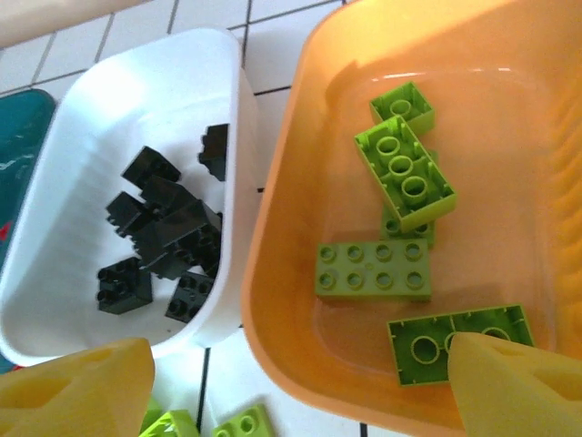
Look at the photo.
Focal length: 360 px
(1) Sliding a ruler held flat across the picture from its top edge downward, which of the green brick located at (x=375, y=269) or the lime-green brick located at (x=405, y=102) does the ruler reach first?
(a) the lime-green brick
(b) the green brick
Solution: a
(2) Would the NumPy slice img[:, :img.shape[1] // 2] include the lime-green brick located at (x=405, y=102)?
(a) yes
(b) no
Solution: b
